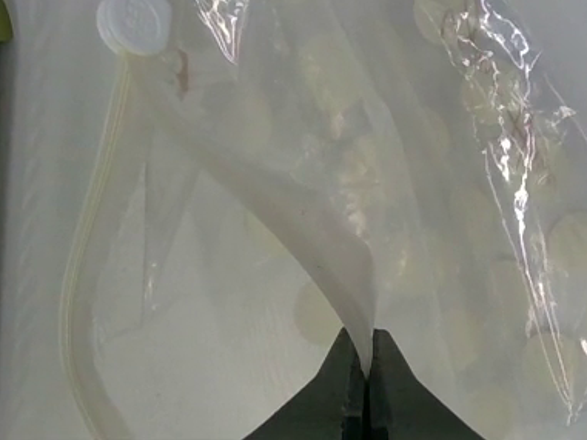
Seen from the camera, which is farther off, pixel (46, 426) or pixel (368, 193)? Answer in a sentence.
I think pixel (46, 426).
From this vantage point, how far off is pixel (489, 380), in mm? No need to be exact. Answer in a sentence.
It's roughly 280 mm from the lens.
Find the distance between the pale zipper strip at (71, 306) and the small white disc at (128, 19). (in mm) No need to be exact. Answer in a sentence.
I'd say 155 mm.
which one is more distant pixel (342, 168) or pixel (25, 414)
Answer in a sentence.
Pixel (25, 414) sits farther back.
